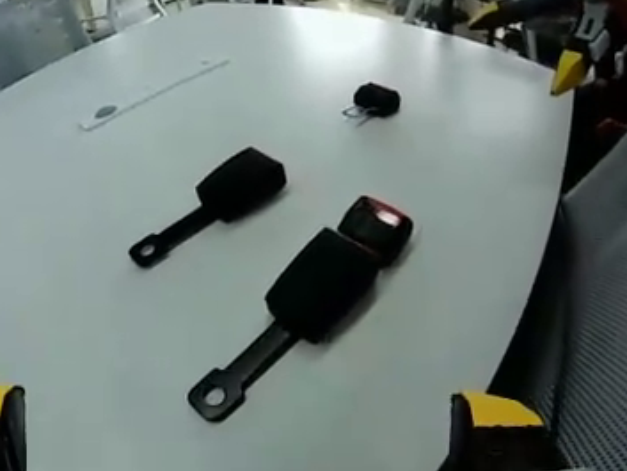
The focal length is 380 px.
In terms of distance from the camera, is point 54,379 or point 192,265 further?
point 192,265

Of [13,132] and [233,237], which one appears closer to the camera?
[233,237]

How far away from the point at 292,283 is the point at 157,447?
0.139m

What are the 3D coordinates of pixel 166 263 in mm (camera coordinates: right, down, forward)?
(-121, 25, 294)

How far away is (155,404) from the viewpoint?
0.697 feet

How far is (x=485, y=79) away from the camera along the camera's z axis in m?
0.551

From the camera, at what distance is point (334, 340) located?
250 millimetres

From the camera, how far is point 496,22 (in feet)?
1.047

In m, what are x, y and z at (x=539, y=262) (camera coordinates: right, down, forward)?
(0.202, 0.026, 0.291)

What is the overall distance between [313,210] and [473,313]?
16.5 cm

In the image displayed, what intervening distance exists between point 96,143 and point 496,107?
0.566 m

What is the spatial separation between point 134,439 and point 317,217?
230 mm

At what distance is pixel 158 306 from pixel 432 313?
204 mm

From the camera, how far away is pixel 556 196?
35.0 centimetres

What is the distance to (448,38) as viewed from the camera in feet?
2.294

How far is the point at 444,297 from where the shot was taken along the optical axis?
0.895 ft

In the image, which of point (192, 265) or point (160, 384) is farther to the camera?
point (192, 265)

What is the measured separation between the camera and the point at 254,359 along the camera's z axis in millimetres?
234

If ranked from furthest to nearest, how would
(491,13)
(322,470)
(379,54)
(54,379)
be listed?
(379,54) → (491,13) → (54,379) → (322,470)

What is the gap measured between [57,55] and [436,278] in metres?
1.181

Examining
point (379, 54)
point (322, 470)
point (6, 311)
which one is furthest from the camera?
point (379, 54)

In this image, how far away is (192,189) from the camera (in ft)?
1.182

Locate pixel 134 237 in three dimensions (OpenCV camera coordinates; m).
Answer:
(-0.162, 0.003, 0.314)
